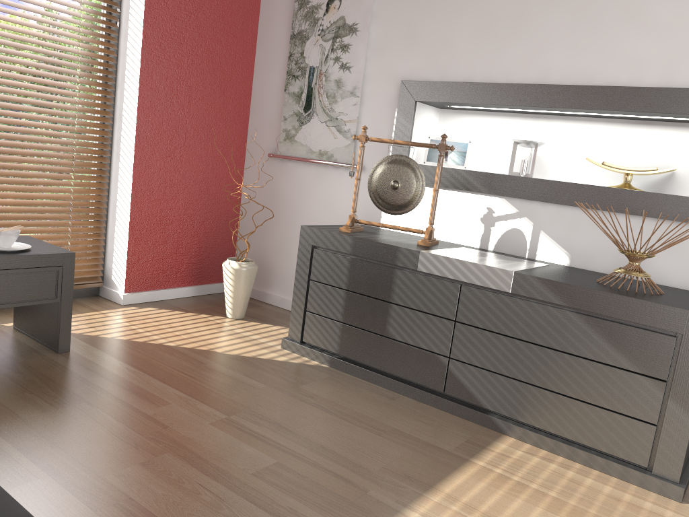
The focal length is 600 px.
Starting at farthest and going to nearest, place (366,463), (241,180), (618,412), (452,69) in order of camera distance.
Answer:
(241,180) → (452,69) → (618,412) → (366,463)

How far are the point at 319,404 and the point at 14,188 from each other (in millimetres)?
1849

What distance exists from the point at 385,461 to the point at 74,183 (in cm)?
222

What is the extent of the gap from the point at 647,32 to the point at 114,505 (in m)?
2.52

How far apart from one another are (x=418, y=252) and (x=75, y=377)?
141 cm

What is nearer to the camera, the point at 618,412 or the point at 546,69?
the point at 618,412

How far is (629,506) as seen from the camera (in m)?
1.83

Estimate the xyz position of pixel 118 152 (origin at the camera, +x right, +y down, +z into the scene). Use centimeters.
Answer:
(-123, -58, 324)

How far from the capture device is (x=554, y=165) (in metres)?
2.89

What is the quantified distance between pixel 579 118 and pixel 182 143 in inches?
83.0

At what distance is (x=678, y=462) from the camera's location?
1.90 metres

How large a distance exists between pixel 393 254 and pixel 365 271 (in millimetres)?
167

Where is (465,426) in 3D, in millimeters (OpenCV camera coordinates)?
(461, 637, 2262)

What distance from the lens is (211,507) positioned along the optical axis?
1.55 metres

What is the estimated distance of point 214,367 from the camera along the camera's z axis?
2.53 m

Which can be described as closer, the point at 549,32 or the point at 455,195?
the point at 549,32

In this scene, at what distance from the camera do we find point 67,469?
5.38 ft

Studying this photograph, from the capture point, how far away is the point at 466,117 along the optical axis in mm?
3145

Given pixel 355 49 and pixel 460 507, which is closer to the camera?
pixel 460 507

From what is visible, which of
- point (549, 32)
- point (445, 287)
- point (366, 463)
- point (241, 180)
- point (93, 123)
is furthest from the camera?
point (241, 180)

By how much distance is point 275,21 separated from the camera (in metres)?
3.58

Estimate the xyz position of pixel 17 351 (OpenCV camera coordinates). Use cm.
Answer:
(-133, 38, 243)

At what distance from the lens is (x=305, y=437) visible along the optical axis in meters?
2.01
